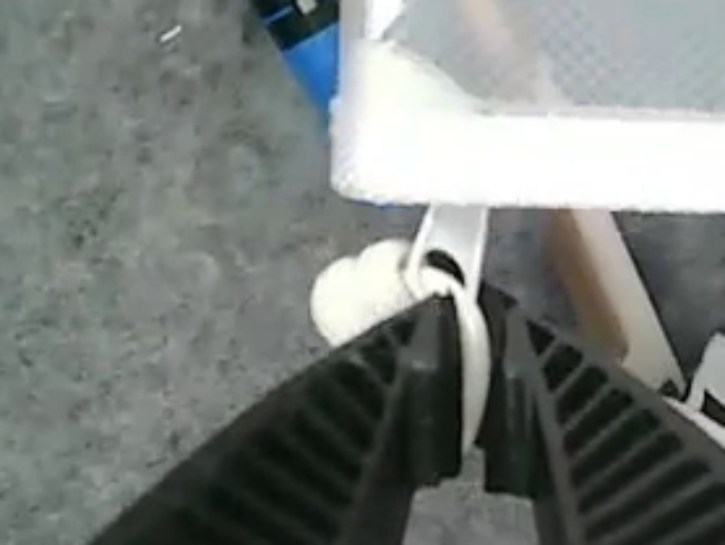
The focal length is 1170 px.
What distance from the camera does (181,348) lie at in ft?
0.604

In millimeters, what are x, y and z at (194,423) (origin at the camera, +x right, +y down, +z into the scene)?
(-25, 22, 187)

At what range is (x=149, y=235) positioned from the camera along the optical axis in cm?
18.0

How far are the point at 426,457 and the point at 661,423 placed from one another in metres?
0.025

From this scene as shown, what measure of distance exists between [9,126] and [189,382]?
0.045 meters

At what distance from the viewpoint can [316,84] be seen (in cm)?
16.6

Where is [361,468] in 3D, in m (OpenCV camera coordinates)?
(0.000, 0.018, 0.111)

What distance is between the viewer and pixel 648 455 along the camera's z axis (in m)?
0.108

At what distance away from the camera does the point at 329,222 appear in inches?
6.98

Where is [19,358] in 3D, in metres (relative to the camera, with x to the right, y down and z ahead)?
(-0.049, 0.012, 0.186)

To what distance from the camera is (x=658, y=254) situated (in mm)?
178

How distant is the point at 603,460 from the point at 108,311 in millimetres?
95

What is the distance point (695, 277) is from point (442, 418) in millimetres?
71

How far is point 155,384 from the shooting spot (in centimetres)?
18.6

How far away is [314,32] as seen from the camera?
0.534 feet

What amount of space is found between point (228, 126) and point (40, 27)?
2.9 cm

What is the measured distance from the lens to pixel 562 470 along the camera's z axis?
0.353 feet

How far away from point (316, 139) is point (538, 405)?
71 millimetres
